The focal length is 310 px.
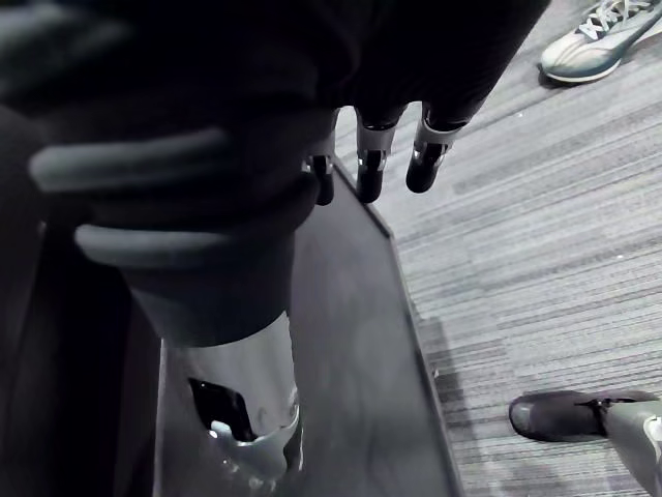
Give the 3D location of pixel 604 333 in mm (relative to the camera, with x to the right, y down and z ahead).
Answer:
(460, 120, 504)

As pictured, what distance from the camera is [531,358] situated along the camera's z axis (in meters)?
0.545

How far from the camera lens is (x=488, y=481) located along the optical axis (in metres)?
0.526

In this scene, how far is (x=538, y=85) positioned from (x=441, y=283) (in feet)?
1.633

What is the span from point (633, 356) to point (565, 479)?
0.720ft

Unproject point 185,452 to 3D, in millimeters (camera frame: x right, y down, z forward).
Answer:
(-46, 64, 104)

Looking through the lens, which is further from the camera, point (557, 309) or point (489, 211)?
point (489, 211)

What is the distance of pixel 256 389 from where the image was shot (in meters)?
0.071

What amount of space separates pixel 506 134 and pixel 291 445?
2.664ft

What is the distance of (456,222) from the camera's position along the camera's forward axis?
27.18 inches

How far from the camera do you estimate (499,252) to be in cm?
62.5

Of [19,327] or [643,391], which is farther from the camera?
[643,391]

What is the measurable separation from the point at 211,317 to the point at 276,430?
0.039 m

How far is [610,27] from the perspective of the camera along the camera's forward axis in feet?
2.117

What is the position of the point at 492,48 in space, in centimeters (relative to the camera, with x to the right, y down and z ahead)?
(3.3, -4.1, 6.0)

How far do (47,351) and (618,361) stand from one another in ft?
2.255

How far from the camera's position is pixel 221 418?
0.073 metres

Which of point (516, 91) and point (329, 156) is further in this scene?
point (516, 91)

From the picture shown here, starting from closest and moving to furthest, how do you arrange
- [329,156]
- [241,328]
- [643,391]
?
1. [241,328]
2. [329,156]
3. [643,391]

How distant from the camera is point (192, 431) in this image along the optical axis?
0.108 metres

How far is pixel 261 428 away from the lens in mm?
76

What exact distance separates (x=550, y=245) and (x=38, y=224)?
71.0 centimetres

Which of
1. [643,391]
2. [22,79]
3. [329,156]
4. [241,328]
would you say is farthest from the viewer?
[643,391]
